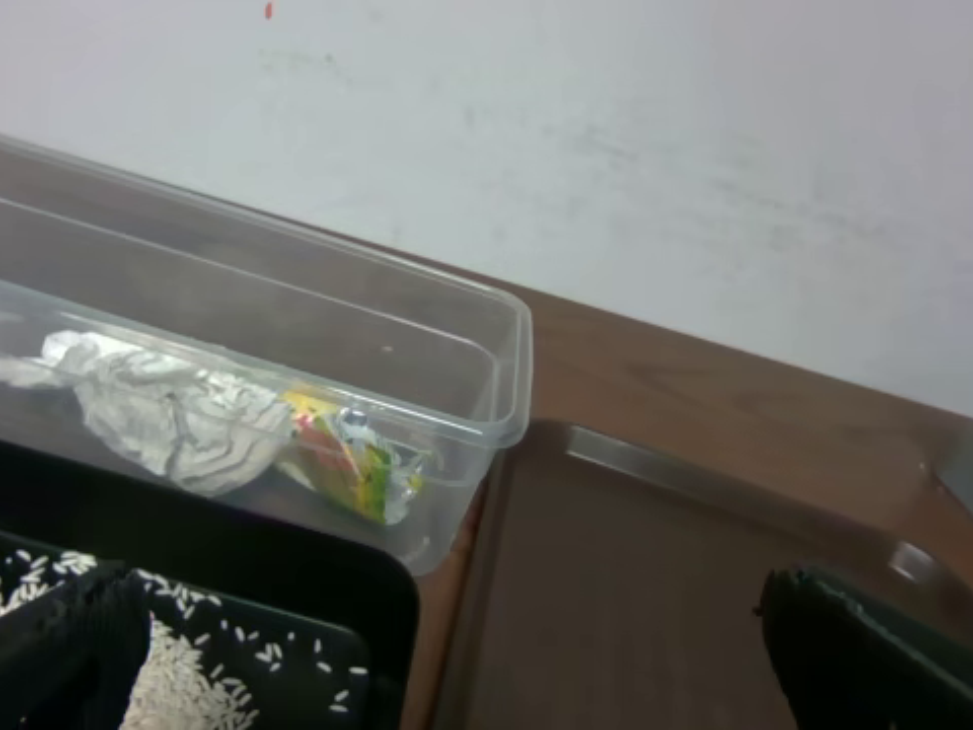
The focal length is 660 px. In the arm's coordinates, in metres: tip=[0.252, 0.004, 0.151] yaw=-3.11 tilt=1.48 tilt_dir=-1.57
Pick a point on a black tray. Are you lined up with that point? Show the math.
Black tray: at (303, 585)
Spot straight below the gripper: below the picture
Error right in the picture: about -0.019 m
Error up in the picture: about 0.116 m
Picture right, in the arm's axes = (cos(yaw), sin(yaw)) = (cos(-3.11), sin(-3.11)) = (-1.000, -0.032)
Picture up, in the arm's axes = (-sin(yaw), cos(yaw)) = (0.032, -1.000)
Move = error right * picture right + error up * picture up = -0.019 * (-1.000, -0.032) + 0.116 * (0.032, -1.000) = (0.023, -0.115) m
Goal = tip + move = (0.252, 0.004) + (0.023, -0.115) = (0.275, -0.111) m
Length of the move = sqrt(0.023^2 + (-0.115)^2) = 0.117 m
Lined up (within 0.02 m)? 0.117 >= 0.02, so no
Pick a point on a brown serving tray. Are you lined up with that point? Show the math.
Brown serving tray: at (633, 544)
Spot straight below the gripper: below the picture
Error right in the picture: about 0.151 m
Error up in the picture: about 0.195 m
Picture right, in the arm's axes = (cos(yaw), sin(yaw)) = (cos(-3.11), sin(-3.11)) = (-1.000, -0.032)
Picture up, in the arm's axes = (-sin(yaw), cos(yaw)) = (0.032, -1.000)
Move = error right * picture right + error up * picture up = 0.151 * (-1.000, -0.032) + 0.195 * (0.032, -1.000) = (-0.145, -0.200) m
Goal = tip + move = (0.252, 0.004) + (-0.145, -0.200) = (0.107, -0.196) m
Length of the move = sqrt((-0.145)^2 + (-0.200)^2) = 0.247 m
Lined up (within 0.02 m)? 0.247 >= 0.02, so no
